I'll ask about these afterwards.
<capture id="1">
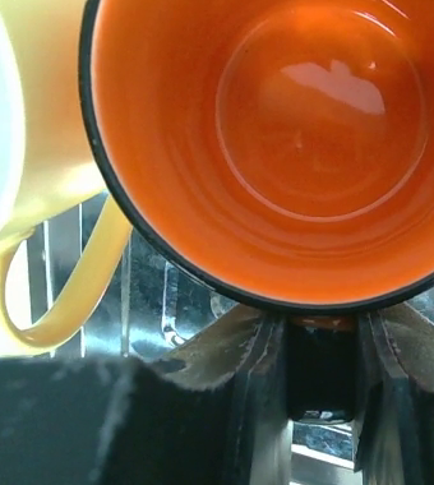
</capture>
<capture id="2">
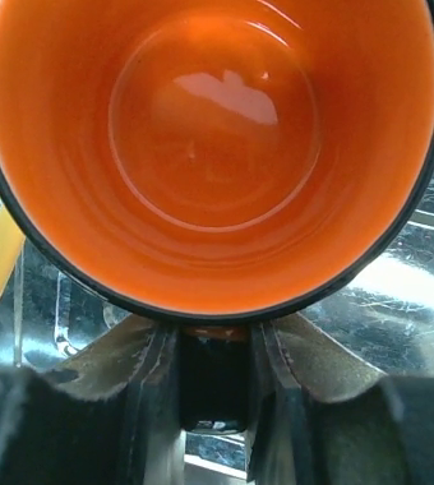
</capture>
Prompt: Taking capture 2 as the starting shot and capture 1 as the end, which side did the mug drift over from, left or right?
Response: left

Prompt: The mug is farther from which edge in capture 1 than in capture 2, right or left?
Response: left

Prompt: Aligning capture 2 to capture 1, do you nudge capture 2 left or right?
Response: right

